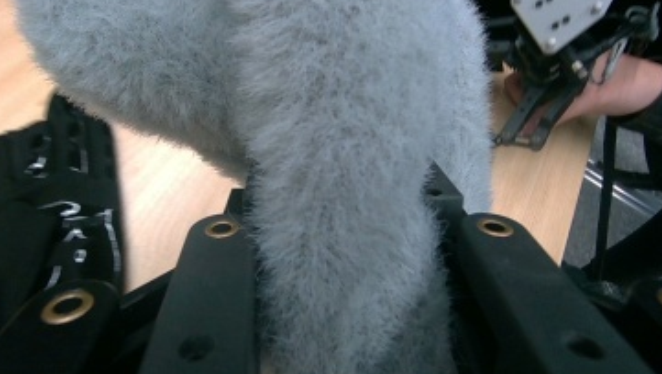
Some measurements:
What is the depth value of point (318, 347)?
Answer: Approximately 72mm.
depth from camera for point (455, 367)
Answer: Its depth is about 76mm.
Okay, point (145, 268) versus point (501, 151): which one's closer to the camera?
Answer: That would be point (145, 268).
